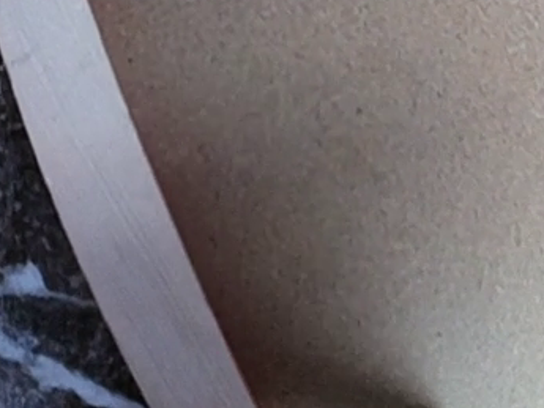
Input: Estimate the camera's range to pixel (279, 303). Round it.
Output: Roughly 4 inches.
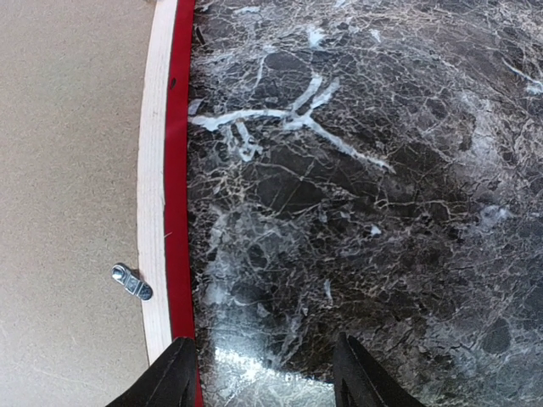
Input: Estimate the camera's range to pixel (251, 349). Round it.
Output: Roughly 5 inches.
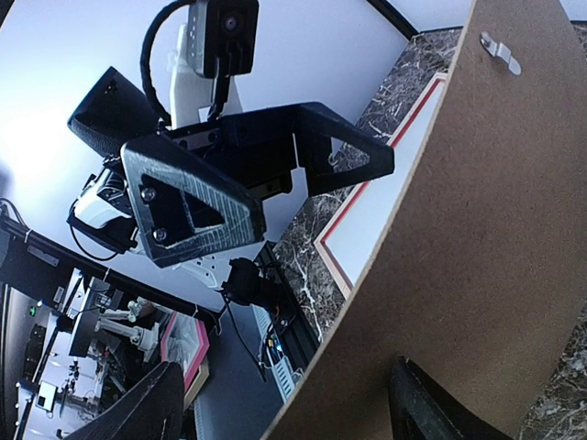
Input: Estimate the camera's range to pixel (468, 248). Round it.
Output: Roughly 4 inches.
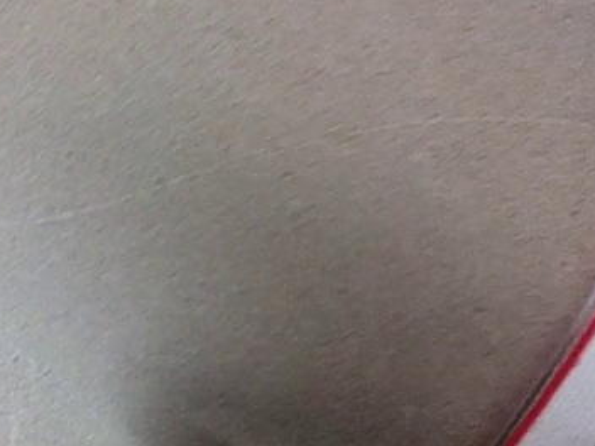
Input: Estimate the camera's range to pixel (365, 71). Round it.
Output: Roughly 5 inches.
